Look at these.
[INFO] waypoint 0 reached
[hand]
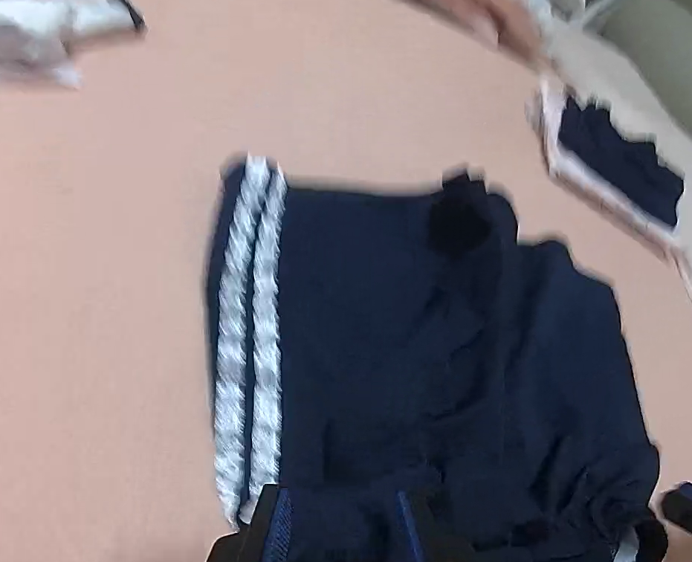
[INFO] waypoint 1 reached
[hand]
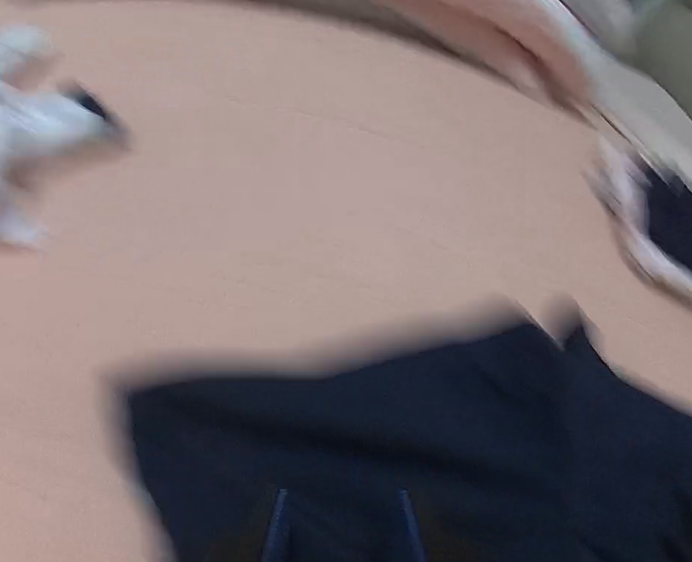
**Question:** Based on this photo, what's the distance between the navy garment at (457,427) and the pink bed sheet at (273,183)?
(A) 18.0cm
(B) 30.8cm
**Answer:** (A)

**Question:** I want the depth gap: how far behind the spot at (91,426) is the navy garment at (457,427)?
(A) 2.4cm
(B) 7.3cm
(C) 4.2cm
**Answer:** (C)

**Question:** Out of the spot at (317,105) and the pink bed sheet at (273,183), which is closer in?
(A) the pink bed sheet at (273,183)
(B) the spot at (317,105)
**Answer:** (A)

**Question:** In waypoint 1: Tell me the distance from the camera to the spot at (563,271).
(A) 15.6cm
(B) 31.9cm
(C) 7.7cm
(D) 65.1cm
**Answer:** (B)

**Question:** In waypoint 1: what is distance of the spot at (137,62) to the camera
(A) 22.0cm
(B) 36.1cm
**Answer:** (B)

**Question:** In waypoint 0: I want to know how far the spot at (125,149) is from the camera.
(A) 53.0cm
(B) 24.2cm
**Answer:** (B)

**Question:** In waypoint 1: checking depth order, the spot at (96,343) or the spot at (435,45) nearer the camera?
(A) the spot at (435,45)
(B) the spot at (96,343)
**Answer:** (B)

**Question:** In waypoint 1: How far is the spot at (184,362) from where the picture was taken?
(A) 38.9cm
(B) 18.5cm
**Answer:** (B)

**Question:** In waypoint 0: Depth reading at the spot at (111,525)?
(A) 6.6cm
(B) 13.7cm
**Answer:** (B)

